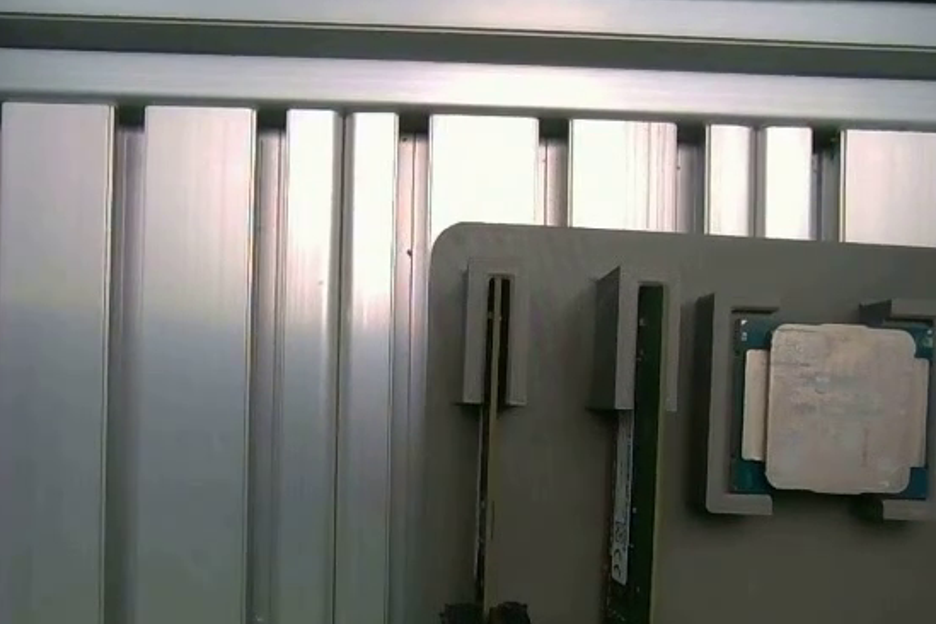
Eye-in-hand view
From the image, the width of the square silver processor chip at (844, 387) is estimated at 0.042 meters.
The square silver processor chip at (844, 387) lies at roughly 0.171 meters from the camera.
